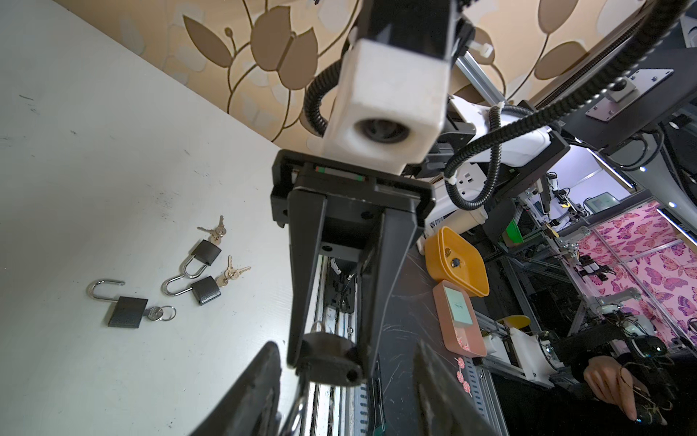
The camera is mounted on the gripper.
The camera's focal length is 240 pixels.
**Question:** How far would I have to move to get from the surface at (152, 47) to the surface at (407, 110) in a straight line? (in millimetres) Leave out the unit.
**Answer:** 756

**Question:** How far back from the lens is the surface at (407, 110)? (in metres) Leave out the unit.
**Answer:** 0.068

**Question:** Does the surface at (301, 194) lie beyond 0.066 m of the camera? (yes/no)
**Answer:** yes

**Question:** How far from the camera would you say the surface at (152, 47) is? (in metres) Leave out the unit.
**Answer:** 0.557

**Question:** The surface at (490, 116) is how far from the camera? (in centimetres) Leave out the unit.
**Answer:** 28.8

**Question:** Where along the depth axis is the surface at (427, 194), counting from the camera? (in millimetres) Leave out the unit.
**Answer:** 151

